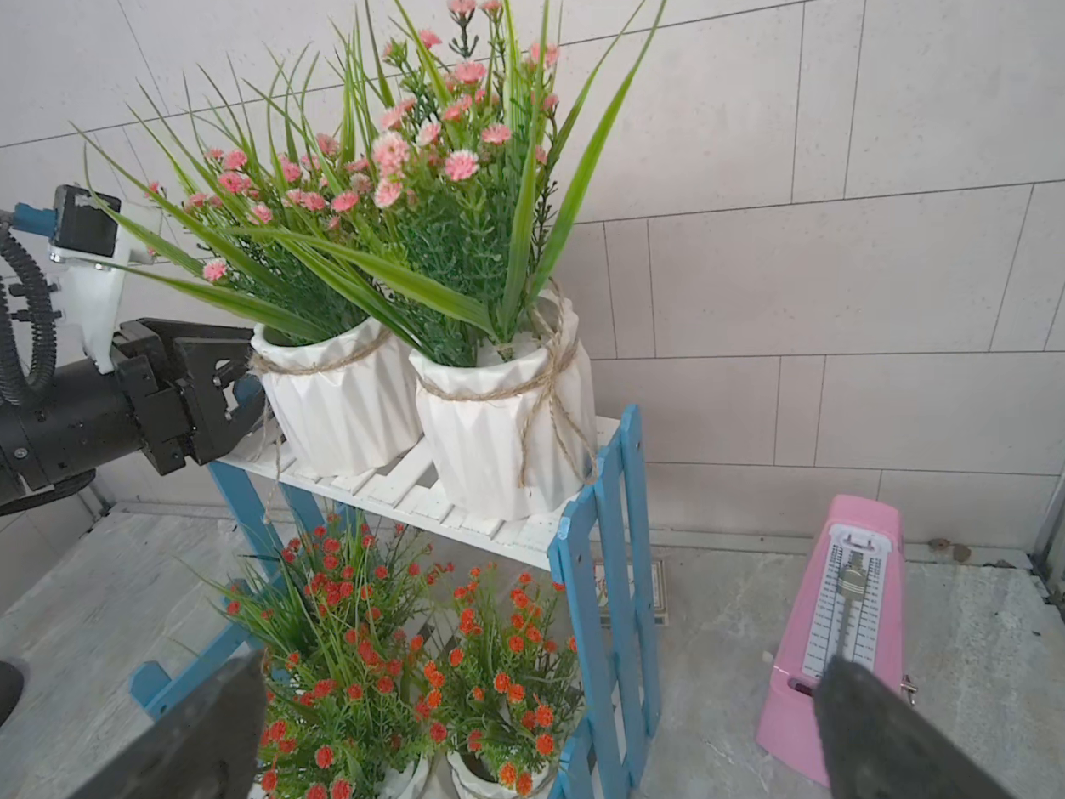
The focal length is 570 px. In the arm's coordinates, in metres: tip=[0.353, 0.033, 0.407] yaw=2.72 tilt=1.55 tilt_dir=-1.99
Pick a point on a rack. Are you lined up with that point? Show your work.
Rack: at (617, 525)
Going straight down, the gripper lands: below the picture
Gap right in the picture ≈ 0.015 m
Gap up in the picture ≈ 0.181 m
Picture right, in the arm's axes = (cos(yaw), sin(yaw)) = (cos(2.72), sin(2.72)) = (-0.912, 0.409)
Picture up, in the arm's axes = (-sin(yaw), cos(yaw)) = (-0.409, -0.912)
Move = gap right × picture right + gap up × picture up = 0.015 × (-0.912, 0.409) + 0.181 × (-0.409, -0.912) = (-0.088, -0.159) m
Target = tip + move = (0.353, 0.033) + (-0.088, -0.159) = (0.265, -0.126) m
Distance to move = √((-0.088)² + (-0.159)²) = 0.182 m
Lined up (within 0.02 m)? 0.182 ≥ 0.02, so no
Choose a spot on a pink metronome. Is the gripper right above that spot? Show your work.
Pink metronome: at (842, 614)
Going straight down, the gripper lands: below the picture
Gap right in the picture ≈ 0.152 m
Gap up in the picture ≈ 0.196 m
Picture right, in the arm's axes = (cos(yaw), sin(yaw)) = (cos(2.72), sin(2.72)) = (-0.912, 0.409)
Picture up, in the arm's axes = (-sin(yaw), cos(yaw)) = (-0.409, -0.912)
Move = gap right × picture right + gap up × picture up = 0.152 × (-0.912, 0.409) + 0.196 × (-0.409, -0.912) = (-0.219, -0.117) m
Target = tip + move = (0.353, 0.033) + (-0.219, -0.117) = (0.134, -0.084) m
Distance to move = √((-0.219)² + (-0.117)²) = 0.248 m
Lined up (within 0.02 m)? 0.248 ≥ 0.02, so no
